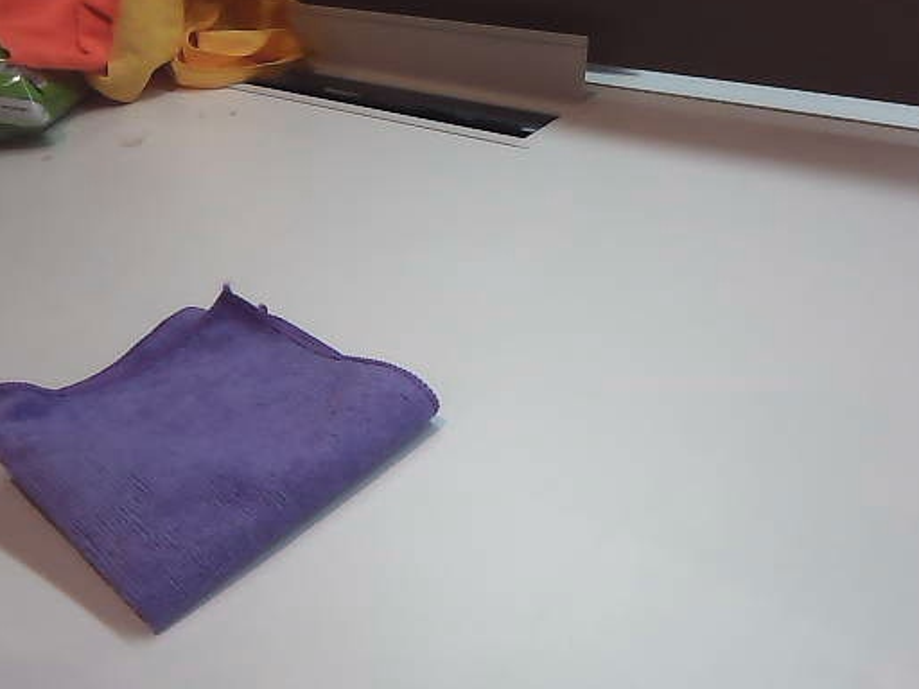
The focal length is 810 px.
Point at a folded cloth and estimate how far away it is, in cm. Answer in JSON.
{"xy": [201, 436], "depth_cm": 37.0}
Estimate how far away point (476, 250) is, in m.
0.53
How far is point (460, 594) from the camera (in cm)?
31.0
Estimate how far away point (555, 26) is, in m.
0.73
